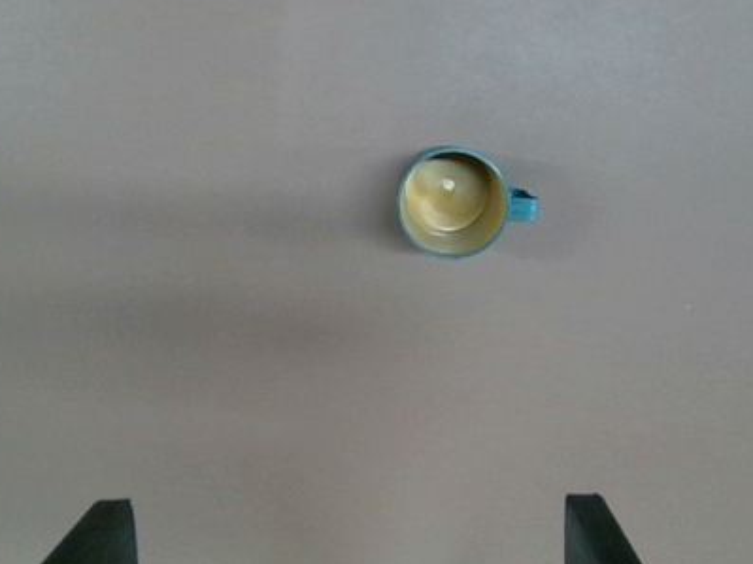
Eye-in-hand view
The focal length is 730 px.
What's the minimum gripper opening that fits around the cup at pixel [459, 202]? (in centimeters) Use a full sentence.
The physical width of the cup at pixel [459, 202] comes out to 9.8 centimeters.

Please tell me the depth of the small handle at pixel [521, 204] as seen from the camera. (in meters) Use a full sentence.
The small handle at pixel [521, 204] sits 0.609 meters from the camera.

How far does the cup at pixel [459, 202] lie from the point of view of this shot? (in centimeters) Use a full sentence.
The cup at pixel [459, 202] lies at roughly 63.3 centimeters from the camera.

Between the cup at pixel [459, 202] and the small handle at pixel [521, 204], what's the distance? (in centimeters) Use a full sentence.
A string stretched from the cup at pixel [459, 202] to the small handle at pixel [521, 204] would measure 5.6 centimeters.

